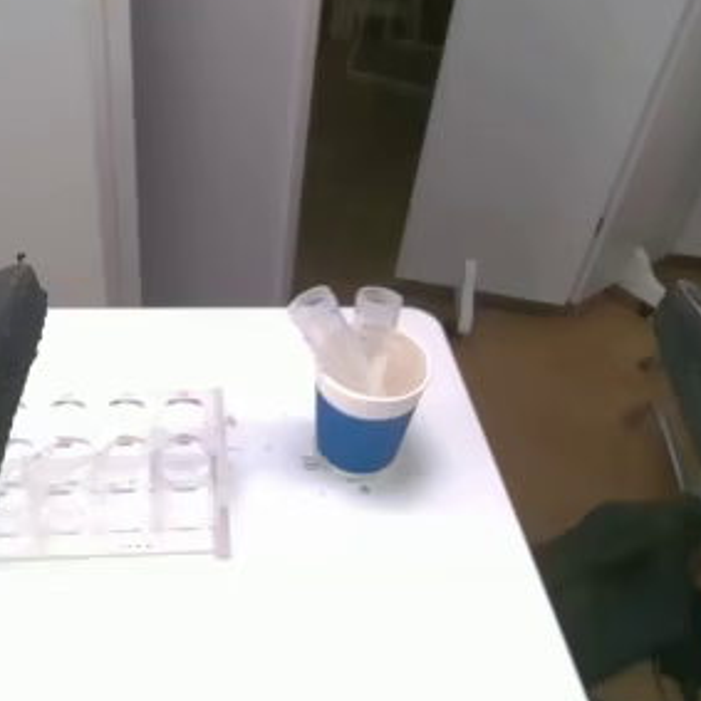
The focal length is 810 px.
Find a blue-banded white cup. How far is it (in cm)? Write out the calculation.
Pixel: (362, 417)
Endpoints: (317, 378), (409, 417)
Size in pixels = sqrt((409 - 317)^2 + (417 - 378)^2) = 100 px
Actual size ≈ 6.5 cm
Distance from the camera = focal length * actual size / size in pixels = 810 * 6.5 / 100 = 52.6 cm
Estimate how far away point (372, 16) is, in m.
3.046
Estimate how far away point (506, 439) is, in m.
1.547
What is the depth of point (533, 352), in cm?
173.3
